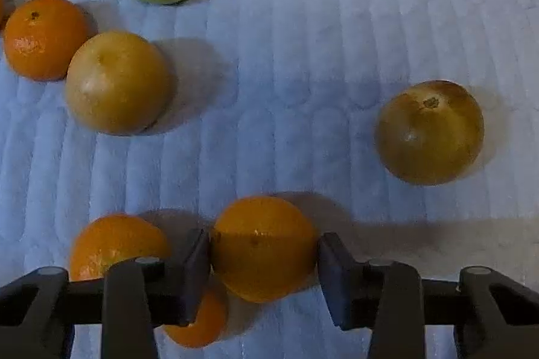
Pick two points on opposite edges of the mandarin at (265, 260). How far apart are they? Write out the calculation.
Real span ≈ 3.4 cm
Edge pixels: (265, 196), (265, 303)
Span in pixels = 303 − 196 = 107 px
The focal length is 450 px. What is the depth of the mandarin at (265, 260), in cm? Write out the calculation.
Depth = focal length × real span / span in pixels = 450 × 3.4 / 107 = 14.3 cm
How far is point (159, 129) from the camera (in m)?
0.191
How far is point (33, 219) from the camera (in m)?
0.175
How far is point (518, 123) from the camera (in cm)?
19.5
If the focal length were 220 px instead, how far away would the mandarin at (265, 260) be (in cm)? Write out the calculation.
Depth = focal length × real span / span in pixels = 220 × 3.4 / 107 = 7.0 cm
